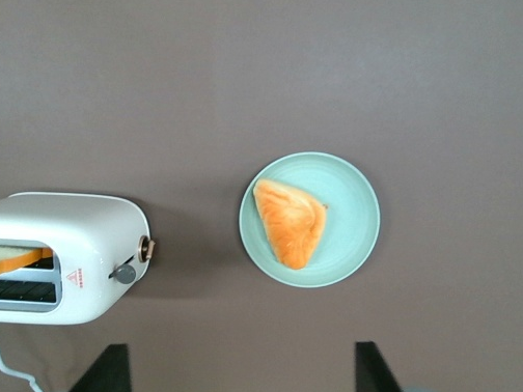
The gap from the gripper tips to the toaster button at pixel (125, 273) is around 36.2 cm.
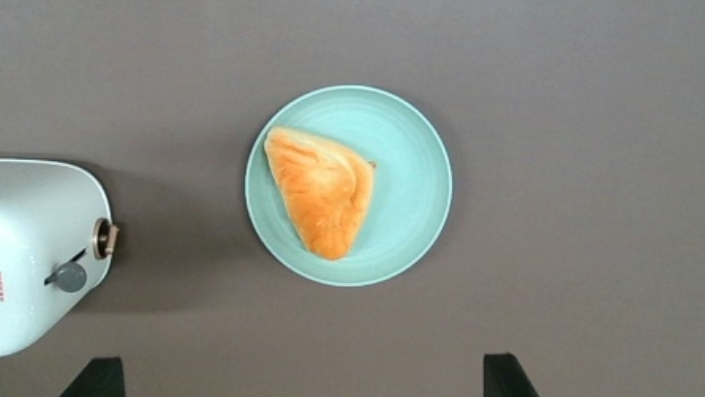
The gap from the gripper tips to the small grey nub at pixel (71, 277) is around 38.9 cm.
